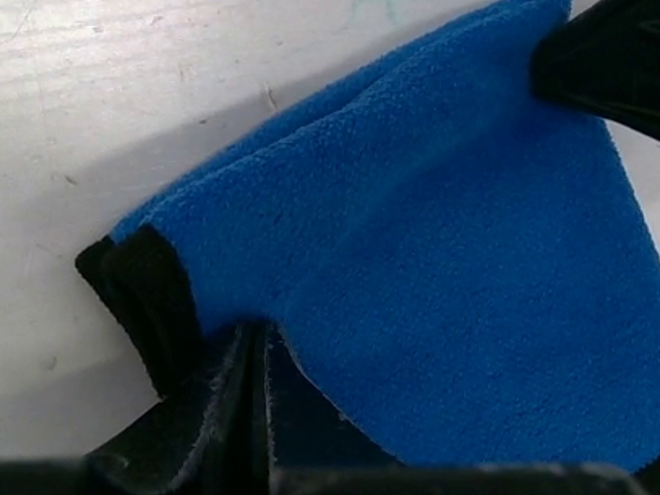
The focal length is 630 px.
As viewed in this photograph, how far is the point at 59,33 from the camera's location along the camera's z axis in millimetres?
126

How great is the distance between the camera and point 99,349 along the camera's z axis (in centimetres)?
13.9

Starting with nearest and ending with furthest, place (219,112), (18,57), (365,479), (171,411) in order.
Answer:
(365,479) → (171,411) → (18,57) → (219,112)

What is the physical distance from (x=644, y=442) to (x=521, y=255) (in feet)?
0.23

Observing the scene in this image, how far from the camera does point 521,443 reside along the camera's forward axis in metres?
0.18

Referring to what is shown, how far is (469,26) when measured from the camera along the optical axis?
163 mm

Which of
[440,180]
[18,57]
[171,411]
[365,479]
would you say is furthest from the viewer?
[440,180]

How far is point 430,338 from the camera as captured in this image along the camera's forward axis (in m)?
0.17

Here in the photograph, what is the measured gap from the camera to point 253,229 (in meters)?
0.14

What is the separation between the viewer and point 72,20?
127mm

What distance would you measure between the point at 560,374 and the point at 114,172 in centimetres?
13.3

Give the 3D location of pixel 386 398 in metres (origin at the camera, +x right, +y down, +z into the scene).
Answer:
(0.014, 0.039, 0.164)

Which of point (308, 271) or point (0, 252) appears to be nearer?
point (0, 252)

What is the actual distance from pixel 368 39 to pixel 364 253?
0.05 meters

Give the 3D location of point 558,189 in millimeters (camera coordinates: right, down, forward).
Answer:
(64, -17, 182)

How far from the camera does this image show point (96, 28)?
12.9 cm

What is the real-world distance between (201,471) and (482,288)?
4.71 inches

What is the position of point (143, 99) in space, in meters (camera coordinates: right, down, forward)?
(-0.041, -0.032, 0.136)

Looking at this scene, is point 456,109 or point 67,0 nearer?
point 67,0

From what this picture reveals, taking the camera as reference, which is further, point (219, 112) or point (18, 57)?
point (219, 112)

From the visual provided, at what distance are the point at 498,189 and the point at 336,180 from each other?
0.05 m

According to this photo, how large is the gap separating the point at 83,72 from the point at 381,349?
97 mm

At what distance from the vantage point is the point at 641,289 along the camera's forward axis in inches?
7.59
